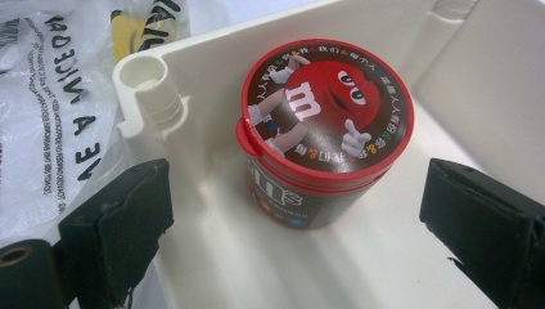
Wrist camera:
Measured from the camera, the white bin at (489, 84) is 15.9 centimeters away.
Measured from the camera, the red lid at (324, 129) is 9.4 centimeters away.
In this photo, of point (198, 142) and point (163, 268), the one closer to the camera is point (163, 268).
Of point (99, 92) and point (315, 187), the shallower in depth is point (315, 187).
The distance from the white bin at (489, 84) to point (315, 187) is 13.7 centimeters.
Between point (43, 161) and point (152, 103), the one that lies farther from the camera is point (43, 161).
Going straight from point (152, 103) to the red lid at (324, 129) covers 6.2 centimeters.
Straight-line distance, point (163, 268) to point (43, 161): 11.0 centimeters.
